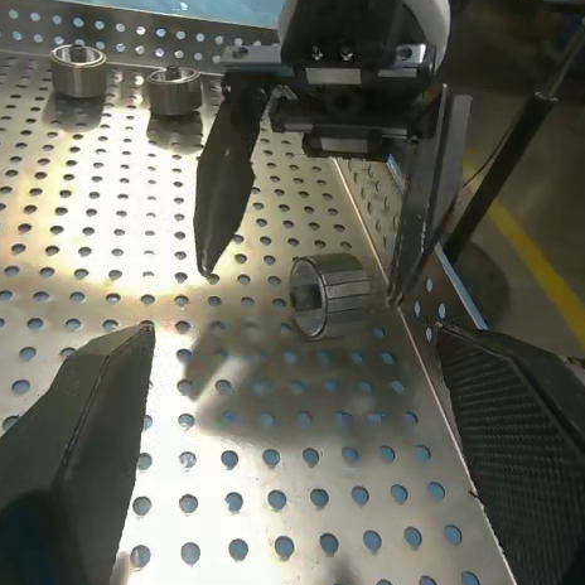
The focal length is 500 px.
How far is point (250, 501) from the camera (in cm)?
16.6
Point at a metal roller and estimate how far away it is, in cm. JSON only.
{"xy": [329, 285], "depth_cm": 21.2}
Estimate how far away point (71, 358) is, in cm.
8.4
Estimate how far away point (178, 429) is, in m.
0.180
